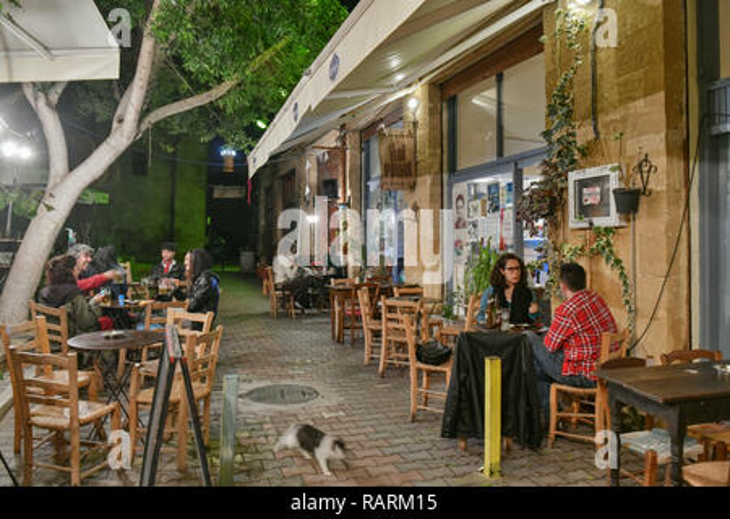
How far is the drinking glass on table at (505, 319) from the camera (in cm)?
538.1
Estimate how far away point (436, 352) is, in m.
4.980
